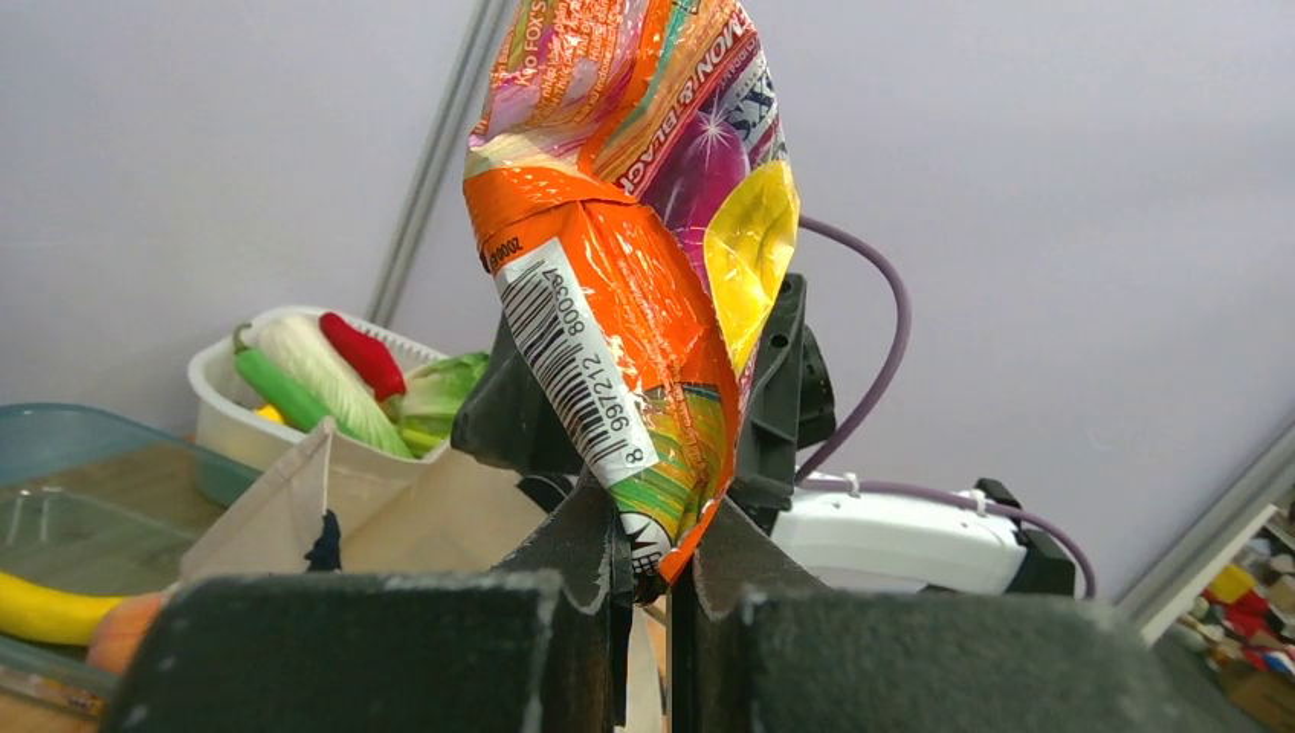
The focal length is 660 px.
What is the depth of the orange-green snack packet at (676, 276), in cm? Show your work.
Physical size ~ 4.6 cm
Edge pixels: (506, 316), (791, 250)
Size in the image = sqrt((791 - 506)**2 + (316 - 250)**2) = 293 px
Depth = focal length * physical size / size in the image = 660 * 4.6 / 293 = 10.4 cm
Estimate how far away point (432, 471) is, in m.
0.47
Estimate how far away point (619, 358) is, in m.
0.09
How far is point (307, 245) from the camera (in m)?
0.83
